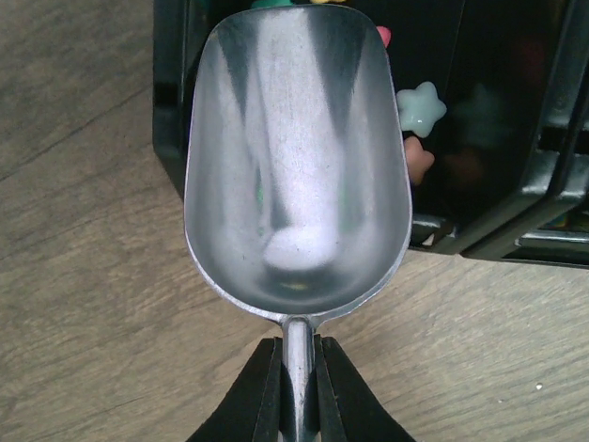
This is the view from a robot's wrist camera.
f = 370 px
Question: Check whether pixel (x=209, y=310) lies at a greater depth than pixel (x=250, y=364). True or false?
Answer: True

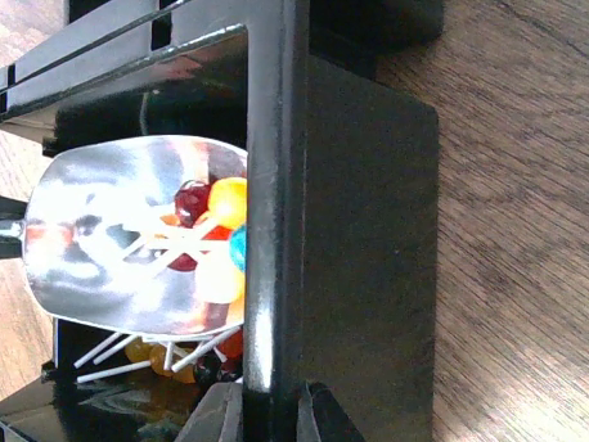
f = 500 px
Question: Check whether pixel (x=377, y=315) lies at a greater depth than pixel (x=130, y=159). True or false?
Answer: False

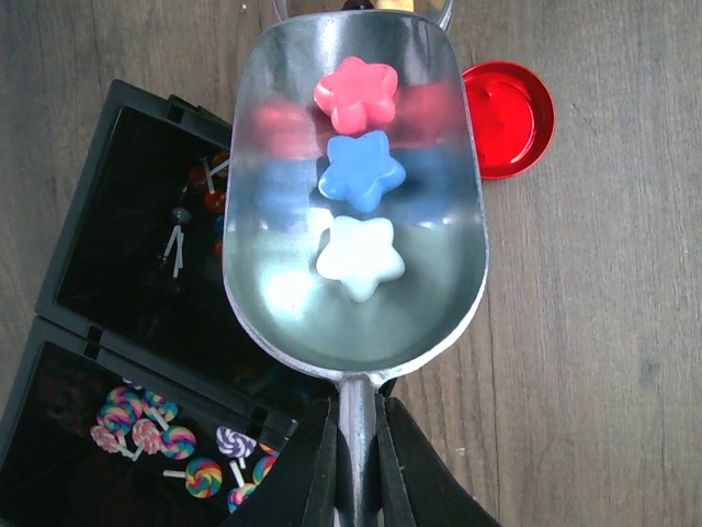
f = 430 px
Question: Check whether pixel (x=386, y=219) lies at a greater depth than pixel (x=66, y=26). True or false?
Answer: False

